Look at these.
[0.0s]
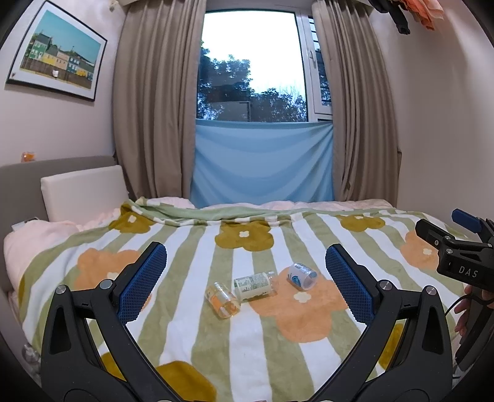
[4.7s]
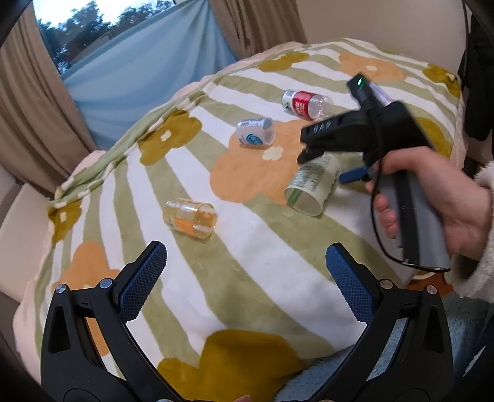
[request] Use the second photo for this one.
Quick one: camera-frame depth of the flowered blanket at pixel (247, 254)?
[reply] ~26.2 centimeters
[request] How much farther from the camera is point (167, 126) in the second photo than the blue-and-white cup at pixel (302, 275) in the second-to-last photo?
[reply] 13.6 centimeters
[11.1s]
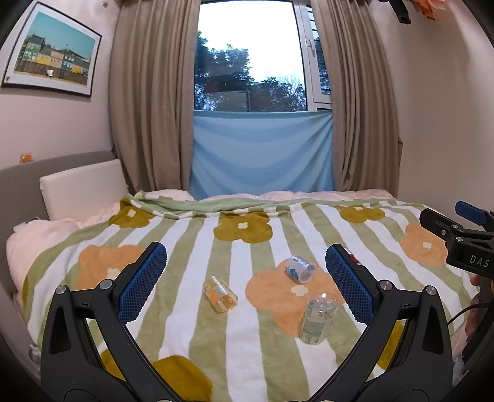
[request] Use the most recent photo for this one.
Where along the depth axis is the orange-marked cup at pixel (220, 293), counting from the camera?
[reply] ~37.7 centimeters
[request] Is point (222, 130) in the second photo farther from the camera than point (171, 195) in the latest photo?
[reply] No
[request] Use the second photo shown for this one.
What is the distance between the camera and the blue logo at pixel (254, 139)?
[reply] ~39.1 centimeters
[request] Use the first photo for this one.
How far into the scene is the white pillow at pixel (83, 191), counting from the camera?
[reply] ~66.9 centimeters
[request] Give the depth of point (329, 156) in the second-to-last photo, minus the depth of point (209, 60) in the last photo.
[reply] -92.0 centimeters
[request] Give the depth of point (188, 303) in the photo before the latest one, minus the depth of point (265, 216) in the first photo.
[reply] -61.1 centimeters
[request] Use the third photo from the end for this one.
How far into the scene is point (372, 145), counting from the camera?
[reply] ~117.4 centimeters
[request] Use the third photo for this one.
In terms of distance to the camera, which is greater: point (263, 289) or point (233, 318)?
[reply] Point (263, 289)
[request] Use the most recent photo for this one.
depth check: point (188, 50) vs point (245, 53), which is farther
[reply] Point (245, 53)
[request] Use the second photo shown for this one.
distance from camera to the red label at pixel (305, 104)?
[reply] ~37.8 centimeters
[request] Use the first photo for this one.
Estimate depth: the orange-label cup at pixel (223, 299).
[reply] ~36.8 centimeters
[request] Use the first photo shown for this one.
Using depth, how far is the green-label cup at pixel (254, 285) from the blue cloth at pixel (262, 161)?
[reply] ~95.0 centimeters
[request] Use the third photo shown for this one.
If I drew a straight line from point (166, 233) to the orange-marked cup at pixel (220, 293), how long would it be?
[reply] ~38.7 centimeters
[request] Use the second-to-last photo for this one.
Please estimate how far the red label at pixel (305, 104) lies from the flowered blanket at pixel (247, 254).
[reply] ~33.1 centimeters
